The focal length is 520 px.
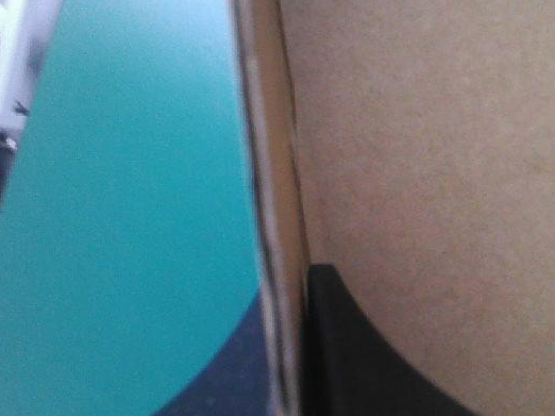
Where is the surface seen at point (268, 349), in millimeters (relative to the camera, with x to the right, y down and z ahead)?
(-1, 22, 84)

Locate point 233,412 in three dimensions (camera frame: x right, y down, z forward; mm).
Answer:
(-5, 25, 68)

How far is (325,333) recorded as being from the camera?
0.291ft

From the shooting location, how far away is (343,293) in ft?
0.334

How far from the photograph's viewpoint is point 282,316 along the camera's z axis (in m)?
0.094

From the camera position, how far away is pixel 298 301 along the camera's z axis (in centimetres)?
10.4

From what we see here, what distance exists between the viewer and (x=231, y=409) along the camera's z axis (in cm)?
6.9

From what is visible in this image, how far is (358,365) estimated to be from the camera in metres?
0.079

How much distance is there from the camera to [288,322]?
0.307 ft

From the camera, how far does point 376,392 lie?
72 mm

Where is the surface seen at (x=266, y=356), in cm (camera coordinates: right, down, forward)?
(-0.2, 2.2, 8.2)

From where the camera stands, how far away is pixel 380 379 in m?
0.075
